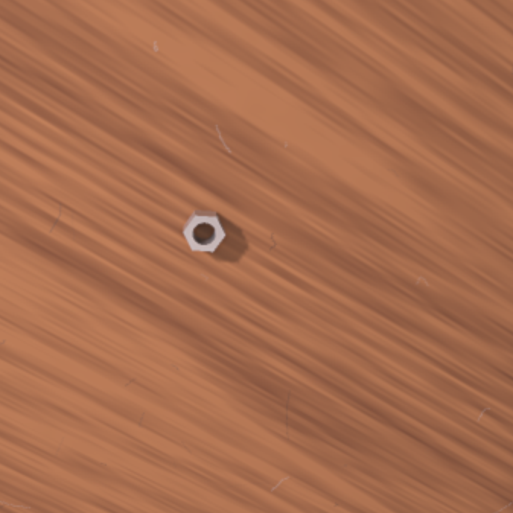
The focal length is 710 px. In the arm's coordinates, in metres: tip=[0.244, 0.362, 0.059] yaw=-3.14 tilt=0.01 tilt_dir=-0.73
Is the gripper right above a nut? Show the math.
Nut: pixel (206, 242)
Spot straight below the gripper: (193, 230)
Error right in the picture ≈ 0.003 m
Error up in the picture ≈ -0.003 m
Picture right, in the arm's axes = (cos(yaw), sin(yaw)) = (cos(-3.14), sin(-3.14)) = (-1.000, -0.002)
Picture up, in the arm's axes = (-sin(yaw), cos(yaw)) = (0.002, -1.000)
Move = error right · picture right + error up · picture up = 0.003 · (-1.000, -0.002) + (-0.003) · (0.002, -1.000) = (-0.003, 0.003) m
Target = tip + move = (0.244, 0.362) + (-0.003, 0.003) = (0.241, 0.365) m
Length of the move = √((-0.003)² + 0.003²) = 0.004 m
Lined up (within 0.02 m)? 0.004 < 0.02, so yes
